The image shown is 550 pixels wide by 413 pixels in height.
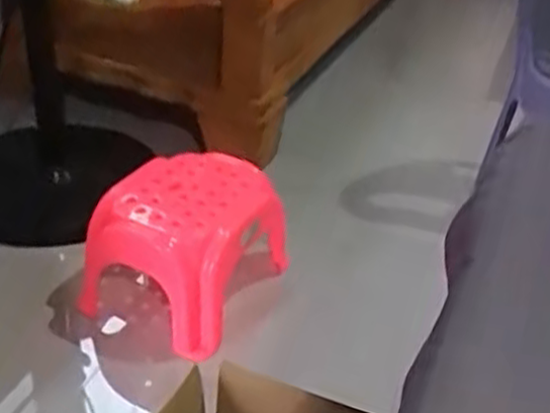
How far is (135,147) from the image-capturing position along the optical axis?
151.5 centimetres

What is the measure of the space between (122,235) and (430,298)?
821mm

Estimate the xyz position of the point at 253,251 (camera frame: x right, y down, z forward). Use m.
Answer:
(-0.042, 0.088, 1.483)

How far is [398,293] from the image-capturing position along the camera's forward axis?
1748mm

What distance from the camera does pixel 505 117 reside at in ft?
6.086

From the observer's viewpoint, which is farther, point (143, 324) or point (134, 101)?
point (134, 101)

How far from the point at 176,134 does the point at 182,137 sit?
16 mm

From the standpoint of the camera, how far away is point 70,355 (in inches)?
69.02

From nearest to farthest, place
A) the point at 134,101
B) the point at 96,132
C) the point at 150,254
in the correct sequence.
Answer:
the point at 150,254
the point at 96,132
the point at 134,101

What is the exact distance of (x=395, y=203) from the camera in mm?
1635

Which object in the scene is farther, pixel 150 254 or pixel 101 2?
pixel 101 2

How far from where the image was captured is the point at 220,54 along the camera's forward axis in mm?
1541

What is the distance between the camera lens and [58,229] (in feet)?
5.298

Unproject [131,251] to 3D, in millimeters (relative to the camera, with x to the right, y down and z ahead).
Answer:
(-208, 65, 1108)

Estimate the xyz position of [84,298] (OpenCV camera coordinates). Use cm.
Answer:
(-31.7, 15.2, 126.7)

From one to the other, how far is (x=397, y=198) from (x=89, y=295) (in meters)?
0.713

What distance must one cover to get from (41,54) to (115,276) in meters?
0.525

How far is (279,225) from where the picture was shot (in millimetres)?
1411

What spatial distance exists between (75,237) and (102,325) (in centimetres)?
35.0

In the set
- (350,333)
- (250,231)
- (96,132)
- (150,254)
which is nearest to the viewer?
(150,254)

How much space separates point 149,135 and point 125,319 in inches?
23.29

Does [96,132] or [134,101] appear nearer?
[96,132]

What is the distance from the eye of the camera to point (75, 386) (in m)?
1.818
